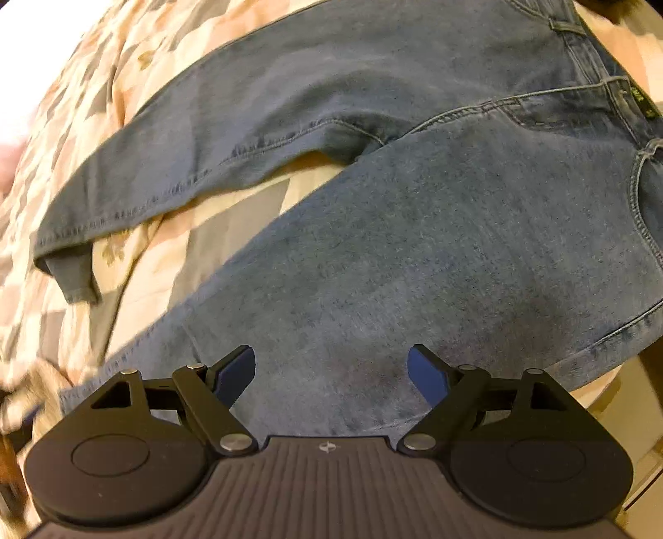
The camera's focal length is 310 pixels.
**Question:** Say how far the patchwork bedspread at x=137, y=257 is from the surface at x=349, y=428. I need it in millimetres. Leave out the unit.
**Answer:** 327

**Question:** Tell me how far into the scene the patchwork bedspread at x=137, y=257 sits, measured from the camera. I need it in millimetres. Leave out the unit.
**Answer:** 351

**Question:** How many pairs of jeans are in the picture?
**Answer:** There is one pair of jeans.

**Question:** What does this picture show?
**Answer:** A dark two-fingered gripper is positioned over blue denim jeans spread out on a checked, peach-and-grey patterned fabric.

